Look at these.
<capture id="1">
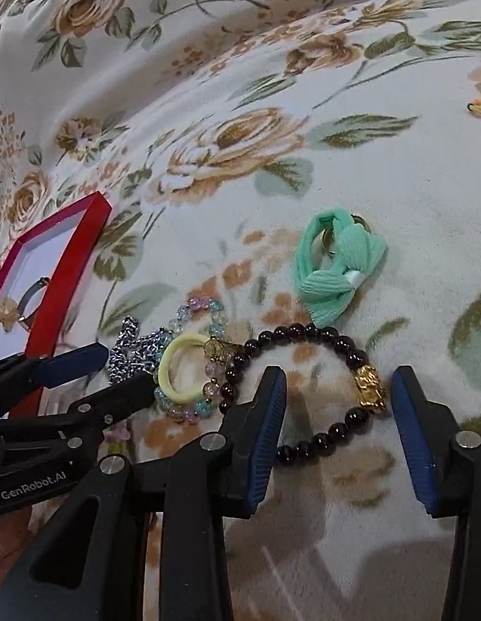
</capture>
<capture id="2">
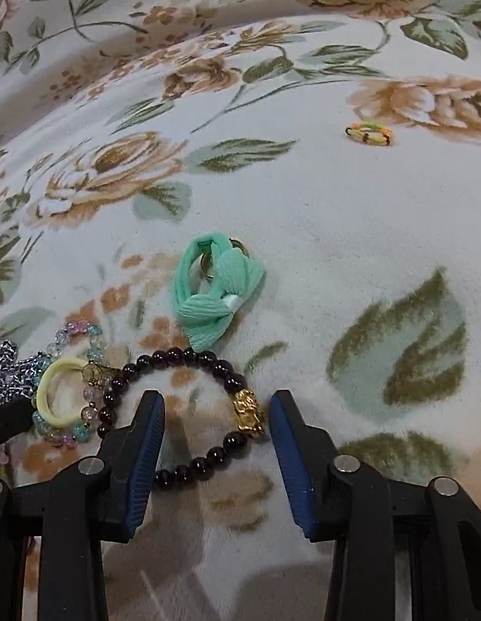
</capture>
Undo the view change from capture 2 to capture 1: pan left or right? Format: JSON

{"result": "right"}

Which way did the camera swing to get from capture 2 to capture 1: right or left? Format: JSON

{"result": "left"}

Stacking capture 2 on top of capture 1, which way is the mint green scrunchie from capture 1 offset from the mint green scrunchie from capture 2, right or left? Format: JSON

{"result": "right"}

